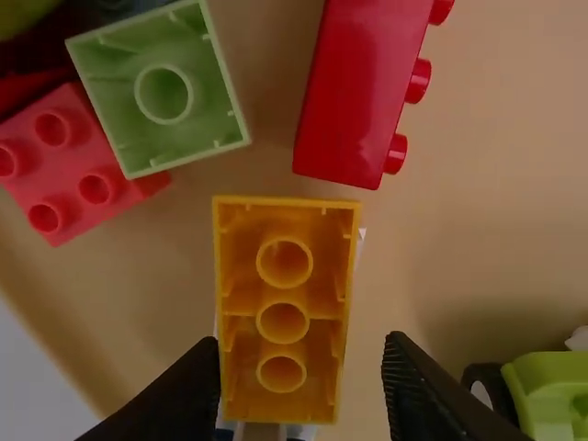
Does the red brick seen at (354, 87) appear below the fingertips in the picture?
no
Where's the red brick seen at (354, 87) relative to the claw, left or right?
right
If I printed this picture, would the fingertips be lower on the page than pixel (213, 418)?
no
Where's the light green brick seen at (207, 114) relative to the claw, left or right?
left
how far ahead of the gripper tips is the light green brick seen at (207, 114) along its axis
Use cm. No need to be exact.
2 cm
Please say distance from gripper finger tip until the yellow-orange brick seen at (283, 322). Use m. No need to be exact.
0.01 m
